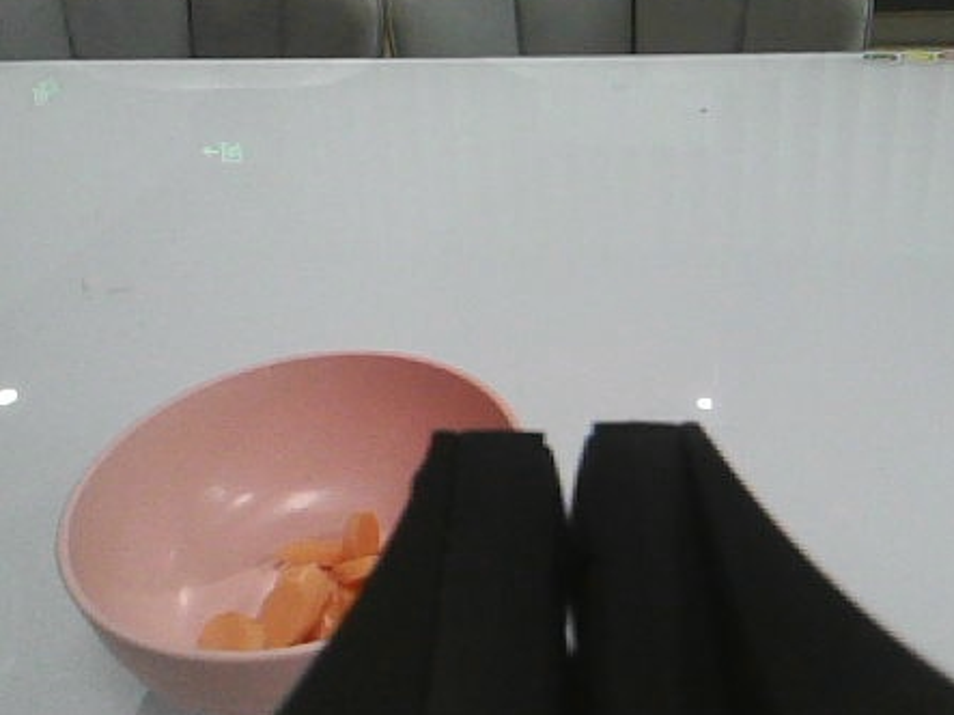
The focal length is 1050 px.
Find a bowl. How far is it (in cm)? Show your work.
Position in the image: (259, 459)
Endpoints: (121, 661), (377, 354)
Size in pixels = sqrt((377 - 121)^2 + (661 - 354)^2) = 400 px
Real size: about 13.3 cm
Distance from the camera = focal length * real size / size in pixels = 1050 * 13.3 / 400 = 34.9 cm
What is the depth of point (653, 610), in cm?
8.8
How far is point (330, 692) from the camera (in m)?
0.073
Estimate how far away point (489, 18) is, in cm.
108.5
